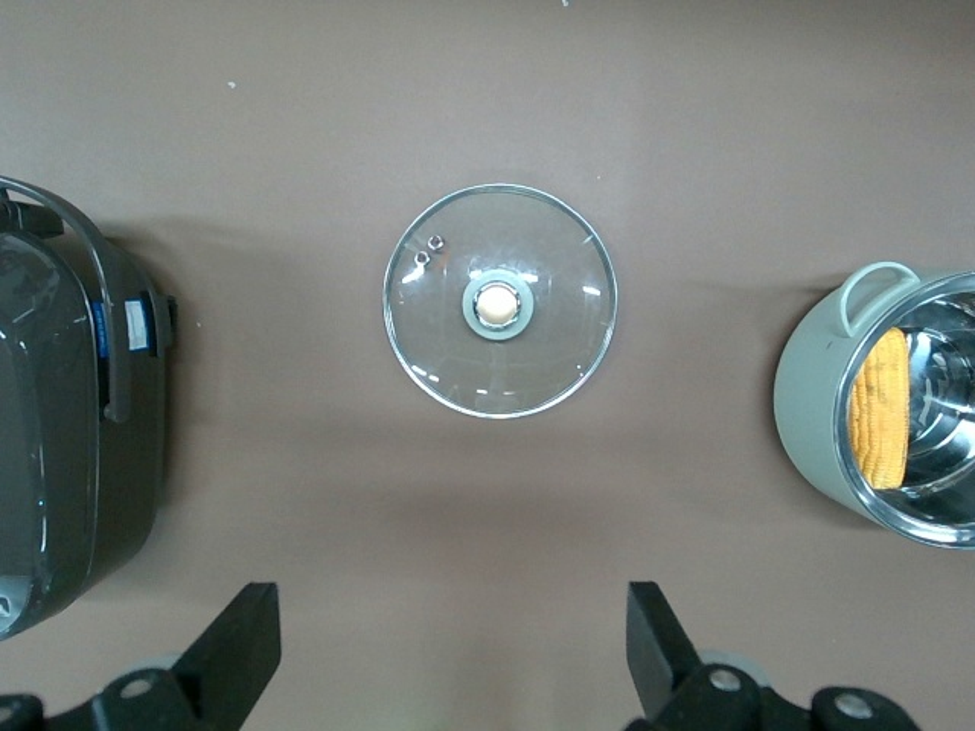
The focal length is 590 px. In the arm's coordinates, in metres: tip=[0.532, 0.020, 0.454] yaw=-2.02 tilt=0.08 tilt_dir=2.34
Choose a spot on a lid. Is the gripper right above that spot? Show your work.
Lid: at (498, 296)
Spot straight below the gripper: (495, 358)
Error right in the picture ≈ 0.006 m
Error up in the picture ≈ 0.066 m
Picture right, in the arm's axes = (cos(yaw), sin(yaw)) = (cos(-2.02), sin(-2.02)) = (-0.434, -0.901)
Picture up, in the arm's axes = (-sin(yaw), cos(yaw)) = (0.901, -0.434)
Move = error right × picture right + error up × picture up = 0.006 × (-0.434, -0.901) + 0.066 × (0.901, -0.434) = (0.057, -0.034) m
New position = tip + move = (0.532, 0.020) + (0.057, -0.034) = (0.589, -0.014) m
Length of the move = √(0.057² + (-0.034)²) = 0.066 m
Lined up (within 0.02 m)? 0.066 ≥ 0.02, so no
